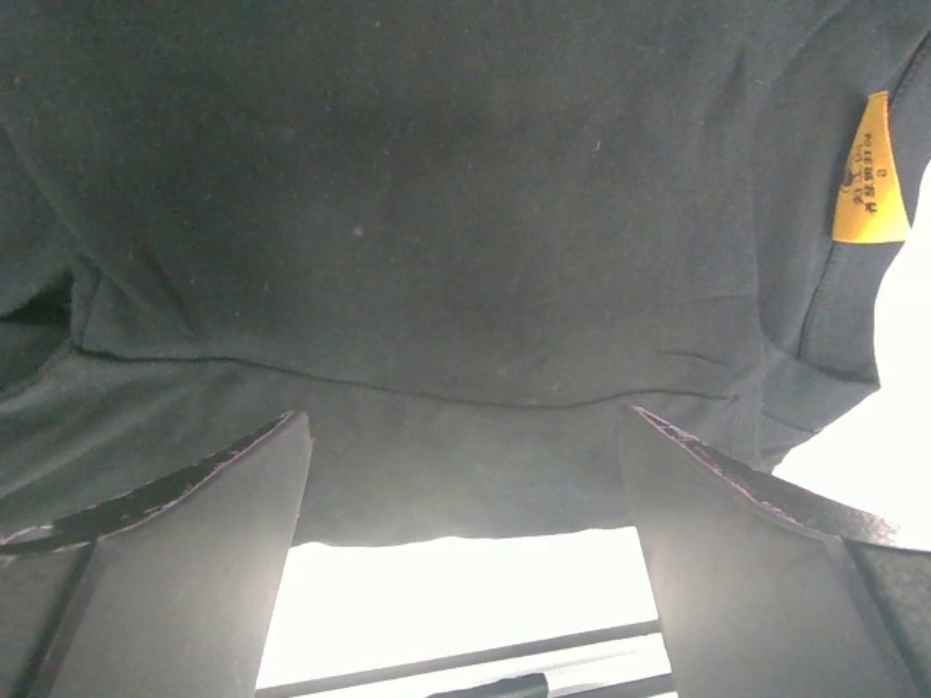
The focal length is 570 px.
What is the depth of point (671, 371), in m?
0.21
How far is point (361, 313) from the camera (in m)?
0.17
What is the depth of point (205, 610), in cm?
9.1
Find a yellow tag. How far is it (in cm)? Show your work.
Position in the image: (869, 167)
Edges: (871, 95), (871, 243)
Apparent size = 243 - 95 = 148 px
True size ≈ 4.6 cm
Depth = focal length * true size / apparent size = 570 * 4.6 / 148 = 17.7 cm
